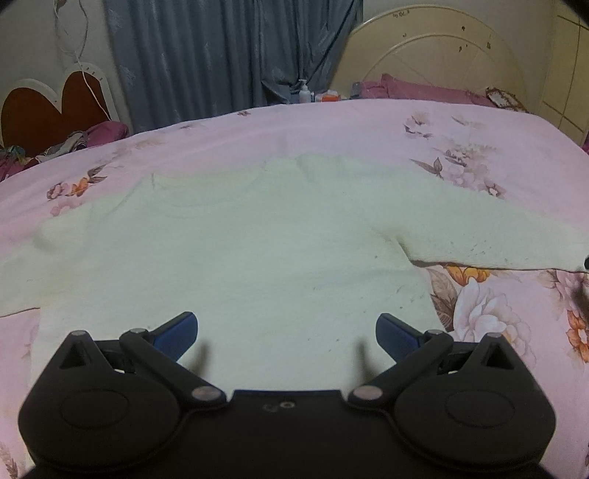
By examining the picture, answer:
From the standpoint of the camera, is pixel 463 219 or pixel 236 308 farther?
pixel 463 219

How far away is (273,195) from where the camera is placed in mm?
284

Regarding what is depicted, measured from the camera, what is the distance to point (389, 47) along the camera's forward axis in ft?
3.843

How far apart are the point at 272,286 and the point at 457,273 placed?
0.167 meters

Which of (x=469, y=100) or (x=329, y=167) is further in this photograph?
(x=469, y=100)

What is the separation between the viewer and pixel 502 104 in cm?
127.0

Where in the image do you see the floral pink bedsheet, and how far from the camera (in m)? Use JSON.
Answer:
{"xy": [331, 121], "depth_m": 0.404}

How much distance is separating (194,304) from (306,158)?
0.734 ft

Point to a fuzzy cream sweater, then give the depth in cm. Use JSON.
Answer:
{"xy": [239, 239], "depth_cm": 24.5}

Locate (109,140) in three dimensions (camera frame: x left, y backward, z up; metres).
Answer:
(0.958, -1.150, 0.584)

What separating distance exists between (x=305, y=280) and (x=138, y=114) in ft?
5.130

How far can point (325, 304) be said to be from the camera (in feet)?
0.655

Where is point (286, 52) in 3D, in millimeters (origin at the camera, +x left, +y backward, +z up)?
(7, -1176, 1049)

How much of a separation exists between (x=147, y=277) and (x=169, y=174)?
0.542ft

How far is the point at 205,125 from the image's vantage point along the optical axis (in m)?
0.415

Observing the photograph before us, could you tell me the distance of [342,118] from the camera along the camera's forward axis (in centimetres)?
41.2

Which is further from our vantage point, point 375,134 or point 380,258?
point 375,134

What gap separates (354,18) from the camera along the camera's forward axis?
1.038 meters

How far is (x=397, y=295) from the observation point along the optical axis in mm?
200
